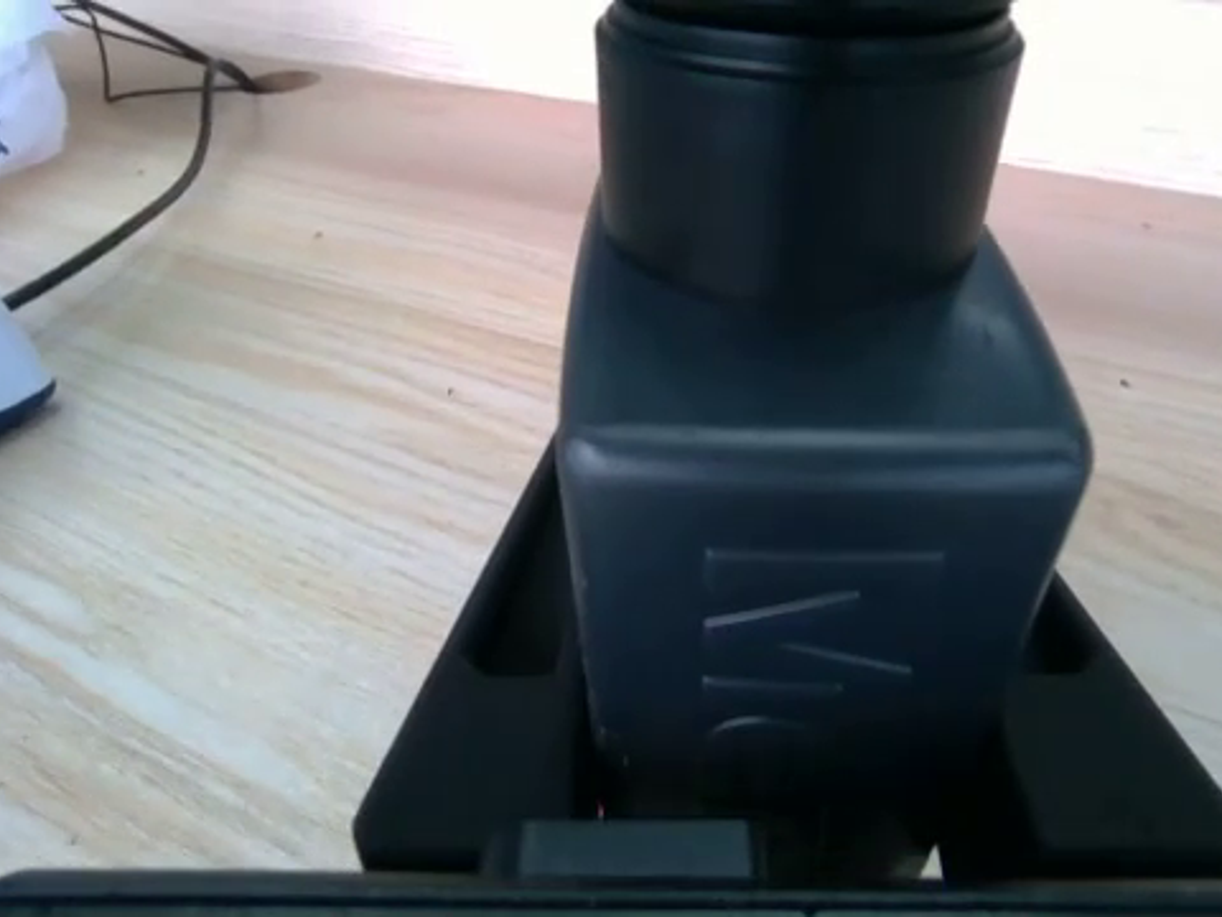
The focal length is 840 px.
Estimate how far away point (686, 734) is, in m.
0.07
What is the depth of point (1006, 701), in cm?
7.8
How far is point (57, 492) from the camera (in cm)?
23.0
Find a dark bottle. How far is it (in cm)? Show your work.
Location: (826, 459)
Edge pixels: (560, 403), (1075, 400)
Span in pixels = sqrt((1075 - 560)^2 + (403 - 400)^2) = 515 px
Actual span: about 3.7 cm
Depth = focal length * actual span / span in pixels = 840 * 3.7 / 515 = 6.0 cm
